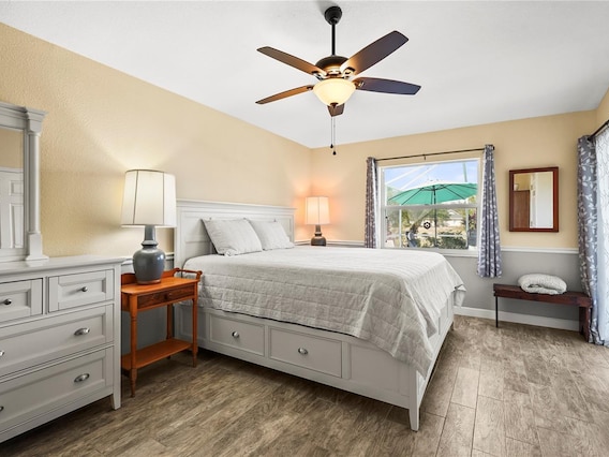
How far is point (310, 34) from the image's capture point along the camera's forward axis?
2.18 meters

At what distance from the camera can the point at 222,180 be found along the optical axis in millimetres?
3714

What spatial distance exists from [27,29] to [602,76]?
4538 millimetres

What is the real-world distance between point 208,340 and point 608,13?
147 inches

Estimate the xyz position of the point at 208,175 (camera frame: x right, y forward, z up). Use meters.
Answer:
(-1.08, 3.54, 0.59)

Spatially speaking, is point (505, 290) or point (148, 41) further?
point (505, 290)

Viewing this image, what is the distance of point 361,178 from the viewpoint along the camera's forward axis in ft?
16.3

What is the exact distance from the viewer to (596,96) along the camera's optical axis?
124 inches

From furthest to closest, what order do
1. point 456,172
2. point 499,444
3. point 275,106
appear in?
point 456,172 → point 275,106 → point 499,444

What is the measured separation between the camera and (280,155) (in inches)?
185

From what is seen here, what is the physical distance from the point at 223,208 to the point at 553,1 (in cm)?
317

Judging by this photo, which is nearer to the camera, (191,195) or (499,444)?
(499,444)

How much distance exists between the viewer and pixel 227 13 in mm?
1977

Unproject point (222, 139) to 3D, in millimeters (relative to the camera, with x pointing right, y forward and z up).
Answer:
(-966, 3718, 1041)

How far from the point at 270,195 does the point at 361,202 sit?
1.47 meters

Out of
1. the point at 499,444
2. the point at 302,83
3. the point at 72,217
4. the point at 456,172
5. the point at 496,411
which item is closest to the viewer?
the point at 499,444

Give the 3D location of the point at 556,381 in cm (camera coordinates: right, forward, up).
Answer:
(191, 237, -116)

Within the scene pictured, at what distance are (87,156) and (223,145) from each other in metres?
1.50

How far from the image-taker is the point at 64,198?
238 cm

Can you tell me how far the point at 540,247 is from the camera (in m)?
3.77

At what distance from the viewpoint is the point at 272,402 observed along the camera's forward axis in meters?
2.13

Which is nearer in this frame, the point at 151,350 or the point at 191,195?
the point at 151,350

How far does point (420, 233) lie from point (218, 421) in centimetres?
368
